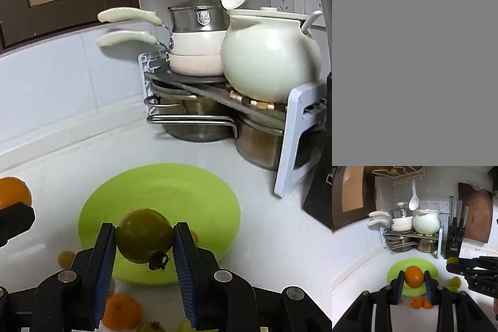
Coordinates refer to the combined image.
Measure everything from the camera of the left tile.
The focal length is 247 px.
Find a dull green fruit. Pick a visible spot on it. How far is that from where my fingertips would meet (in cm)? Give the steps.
Where the fingertips would meet: pixel (146, 231), depth ~ 12.9 cm
Dull green fruit: pixel (143, 235), depth ~ 11.0 cm
Ahead = object depth - fingertip depth = 11.0 - 12.9 = -1.9 cm
Right of the fingertips ~ -0.1 cm
Down from the fingertips ~ -0.3 cm
Straight-line distance = sqrt(ahead**2 + right**2 + down**2) = sqrt((-1.9)**2 + (-0.1)**2 + (-0.3)**2) = 1.9 cm
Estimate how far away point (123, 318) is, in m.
0.199
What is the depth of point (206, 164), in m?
0.435
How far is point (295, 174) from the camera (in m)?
0.327
